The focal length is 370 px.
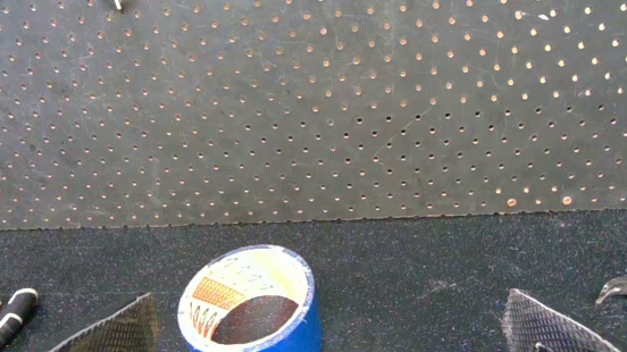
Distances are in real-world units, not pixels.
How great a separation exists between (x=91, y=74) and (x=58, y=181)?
0.430 ft

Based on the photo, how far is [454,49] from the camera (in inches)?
11.74

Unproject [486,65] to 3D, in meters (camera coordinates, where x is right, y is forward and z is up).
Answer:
(0.143, 0.300, 0.091)

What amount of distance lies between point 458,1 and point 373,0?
2.58 inches

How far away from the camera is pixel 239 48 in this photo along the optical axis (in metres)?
0.320

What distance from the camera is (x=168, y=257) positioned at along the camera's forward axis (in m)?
0.364

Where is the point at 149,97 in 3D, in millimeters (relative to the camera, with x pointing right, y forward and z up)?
(-150, 350, 73)

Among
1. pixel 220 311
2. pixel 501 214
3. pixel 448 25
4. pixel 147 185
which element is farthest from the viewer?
pixel 147 185

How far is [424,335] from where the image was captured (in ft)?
0.836

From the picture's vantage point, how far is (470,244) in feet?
1.074

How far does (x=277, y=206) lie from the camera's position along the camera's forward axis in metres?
0.384

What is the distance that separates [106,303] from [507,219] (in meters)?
0.370

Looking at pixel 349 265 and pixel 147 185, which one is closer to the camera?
pixel 349 265

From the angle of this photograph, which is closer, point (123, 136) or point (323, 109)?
point (323, 109)

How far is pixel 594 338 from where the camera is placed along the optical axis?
0.222 feet

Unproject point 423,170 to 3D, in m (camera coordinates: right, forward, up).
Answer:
(0.104, 0.347, 0.005)

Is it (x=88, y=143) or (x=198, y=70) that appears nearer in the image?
(x=198, y=70)

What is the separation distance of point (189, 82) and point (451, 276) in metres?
0.282

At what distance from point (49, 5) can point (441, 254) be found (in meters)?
0.398

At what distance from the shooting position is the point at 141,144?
1.220ft

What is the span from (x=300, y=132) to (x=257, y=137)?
0.137 ft

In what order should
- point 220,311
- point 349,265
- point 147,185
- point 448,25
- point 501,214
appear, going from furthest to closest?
point 147,185 > point 501,214 > point 349,265 > point 448,25 > point 220,311

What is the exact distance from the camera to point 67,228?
1.402ft
